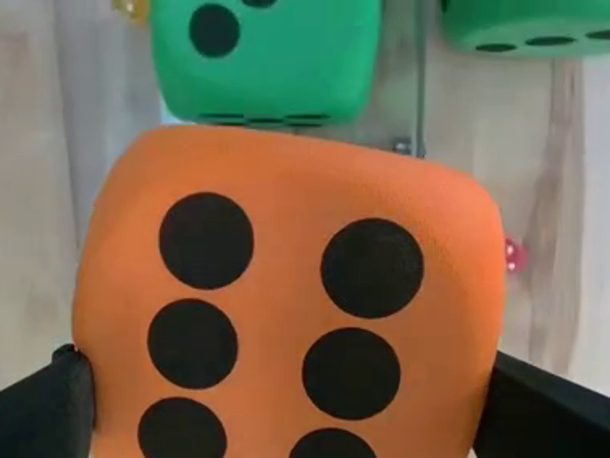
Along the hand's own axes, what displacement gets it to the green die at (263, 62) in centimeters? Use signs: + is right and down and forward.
-0.2, -6.6, 9.5
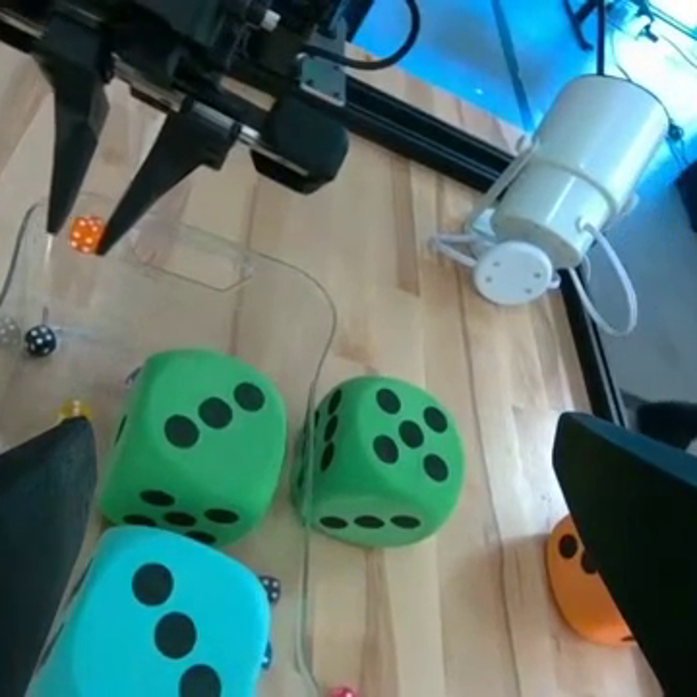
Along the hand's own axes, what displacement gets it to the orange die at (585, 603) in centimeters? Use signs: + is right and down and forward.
19.1, 24.8, 23.4
